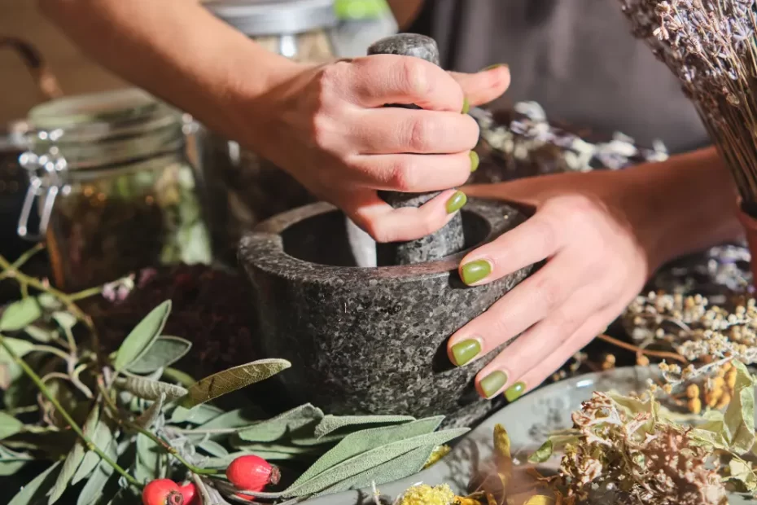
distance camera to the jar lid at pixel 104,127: 70.8 centimeters
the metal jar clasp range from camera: 73.2 centimeters
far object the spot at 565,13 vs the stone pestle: The spot at 565,13
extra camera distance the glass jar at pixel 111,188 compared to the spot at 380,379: 22.3 centimeters
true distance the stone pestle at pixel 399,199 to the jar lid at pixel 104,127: 28.0 centimeters
